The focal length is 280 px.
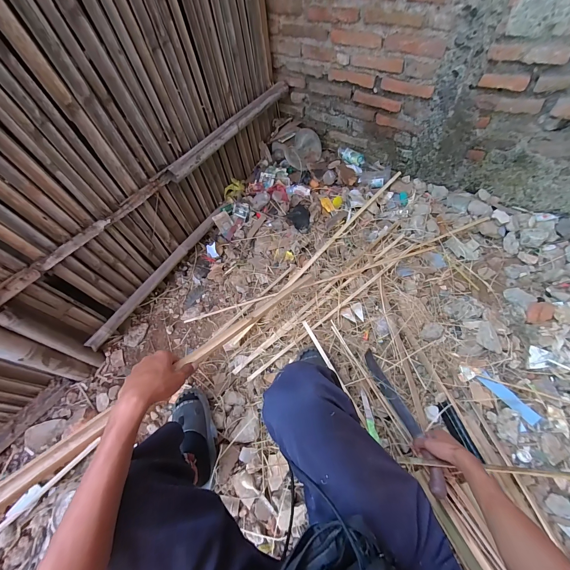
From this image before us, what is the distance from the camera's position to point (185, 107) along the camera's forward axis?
101.6 centimetres

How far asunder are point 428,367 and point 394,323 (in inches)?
6.98

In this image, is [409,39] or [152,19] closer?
[152,19]

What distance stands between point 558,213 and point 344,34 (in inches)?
46.58

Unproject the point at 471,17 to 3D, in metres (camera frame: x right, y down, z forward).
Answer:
(0.594, -0.852, 0.877)

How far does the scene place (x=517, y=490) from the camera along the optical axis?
731 mm

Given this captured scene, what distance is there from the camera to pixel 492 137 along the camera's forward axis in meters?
1.113

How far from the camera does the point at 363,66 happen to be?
1157mm

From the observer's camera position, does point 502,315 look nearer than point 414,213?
Yes

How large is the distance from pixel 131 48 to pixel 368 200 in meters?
1.037

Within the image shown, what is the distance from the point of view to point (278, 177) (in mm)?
1430

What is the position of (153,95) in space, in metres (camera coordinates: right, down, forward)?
(-0.433, -0.625, 0.906)

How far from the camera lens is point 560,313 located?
101.4 cm

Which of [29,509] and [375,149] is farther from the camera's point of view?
[375,149]

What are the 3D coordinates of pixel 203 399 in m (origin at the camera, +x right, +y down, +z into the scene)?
(-0.273, 0.384, 0.924)

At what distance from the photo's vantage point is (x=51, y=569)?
0.905 feet

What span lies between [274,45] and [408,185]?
921 millimetres

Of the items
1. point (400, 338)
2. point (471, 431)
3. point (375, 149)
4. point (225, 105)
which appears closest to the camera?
point (471, 431)

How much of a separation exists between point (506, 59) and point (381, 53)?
1.403 feet

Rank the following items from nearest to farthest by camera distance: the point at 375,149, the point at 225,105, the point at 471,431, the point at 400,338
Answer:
the point at 471,431 → the point at 400,338 → the point at 225,105 → the point at 375,149

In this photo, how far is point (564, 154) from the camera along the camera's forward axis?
104.5 centimetres

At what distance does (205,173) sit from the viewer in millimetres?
1228

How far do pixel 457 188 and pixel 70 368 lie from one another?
5.864 ft
